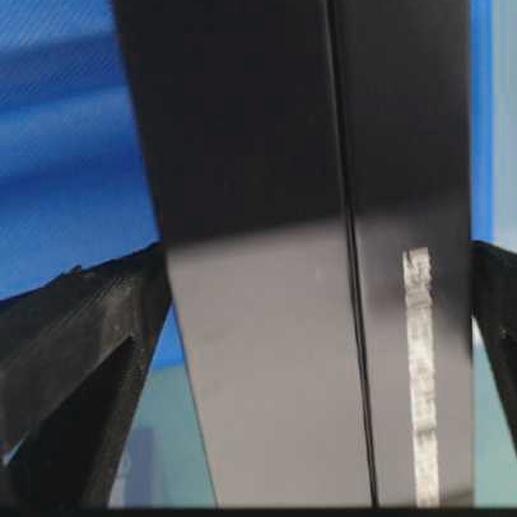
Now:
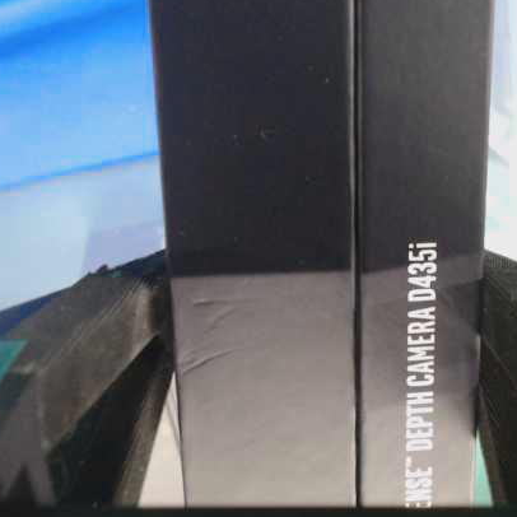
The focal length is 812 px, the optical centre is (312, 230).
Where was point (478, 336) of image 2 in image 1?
moved
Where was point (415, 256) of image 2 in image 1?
moved
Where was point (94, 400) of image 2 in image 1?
on the gripper
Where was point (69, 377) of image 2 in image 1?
on the gripper
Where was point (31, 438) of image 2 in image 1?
on the gripper
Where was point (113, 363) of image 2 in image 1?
on the gripper
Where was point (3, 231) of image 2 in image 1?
out of view
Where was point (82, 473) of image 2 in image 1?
on the gripper
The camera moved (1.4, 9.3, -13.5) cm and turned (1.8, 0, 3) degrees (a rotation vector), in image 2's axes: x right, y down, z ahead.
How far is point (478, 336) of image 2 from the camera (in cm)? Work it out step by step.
In image 1: it moved, so can't triangulate
Depth by eye ≈ 14.6 cm
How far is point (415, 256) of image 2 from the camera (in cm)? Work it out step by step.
In image 1: it moved, so can't triangulate
Depth by eye ≈ 14.1 cm
